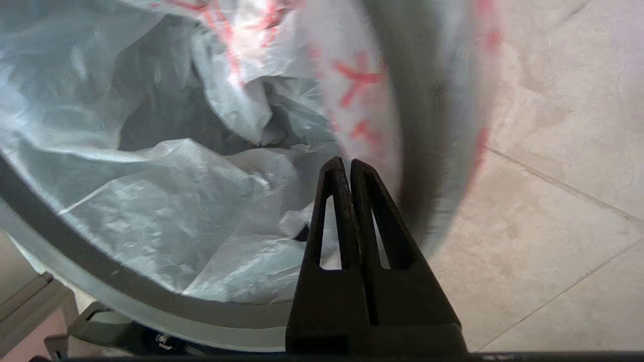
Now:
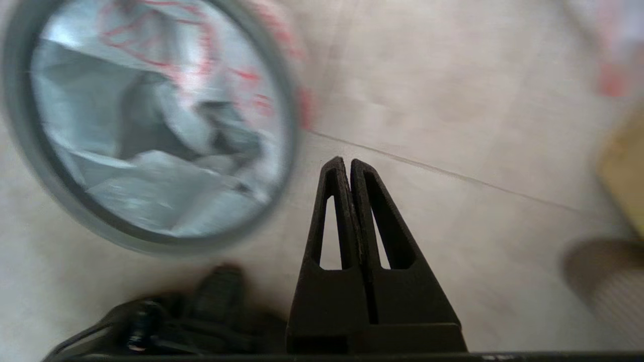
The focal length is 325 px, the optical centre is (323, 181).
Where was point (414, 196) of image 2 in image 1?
[540, 226]
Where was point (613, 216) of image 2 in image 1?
out of view
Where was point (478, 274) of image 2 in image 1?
[595, 334]
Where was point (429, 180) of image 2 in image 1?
[573, 210]
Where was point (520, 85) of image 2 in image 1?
out of view
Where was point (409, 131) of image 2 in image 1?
[570, 139]
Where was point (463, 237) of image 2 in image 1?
[593, 289]
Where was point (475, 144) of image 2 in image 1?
out of view
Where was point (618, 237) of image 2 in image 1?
out of view
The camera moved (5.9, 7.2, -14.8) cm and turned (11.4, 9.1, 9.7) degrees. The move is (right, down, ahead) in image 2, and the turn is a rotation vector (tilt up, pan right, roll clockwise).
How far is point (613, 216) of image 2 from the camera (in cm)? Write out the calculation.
Same point in image 1: out of view, so can't triangulate
Estimated depth ≈ 56.2 cm
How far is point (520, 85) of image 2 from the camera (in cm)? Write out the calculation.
Same point in image 1: out of view, so can't triangulate
Estimated depth ≈ 48.0 cm
